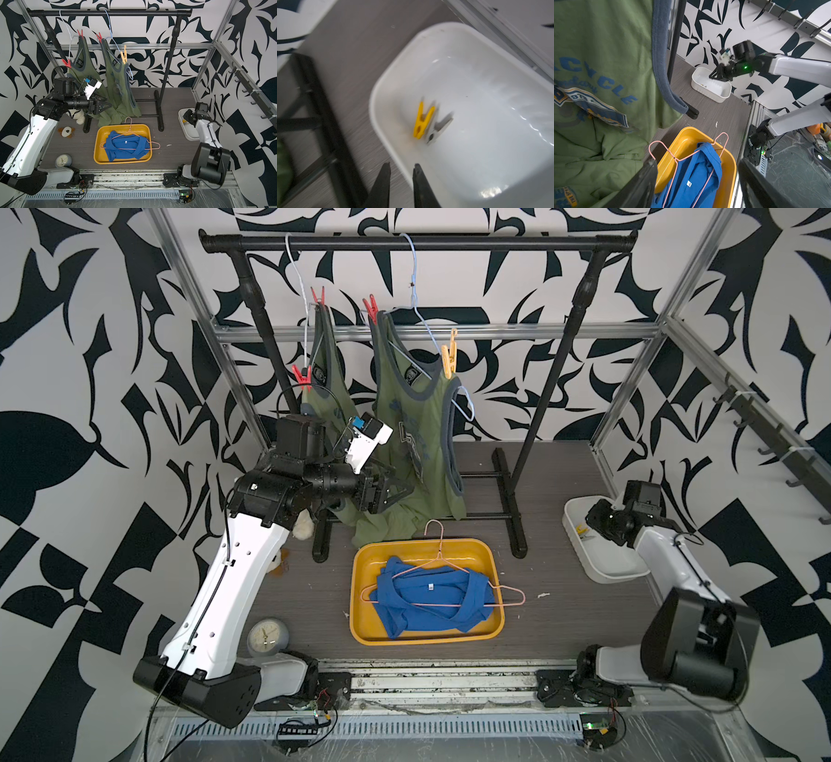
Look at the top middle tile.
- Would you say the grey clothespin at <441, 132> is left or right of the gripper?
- I'd say right.
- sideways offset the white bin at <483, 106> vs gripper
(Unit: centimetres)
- Looks like 11.3 cm right.
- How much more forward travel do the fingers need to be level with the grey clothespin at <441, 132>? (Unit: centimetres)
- 9.0 cm.
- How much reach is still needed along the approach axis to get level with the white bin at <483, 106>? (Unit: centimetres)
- Roughly 9.5 cm.
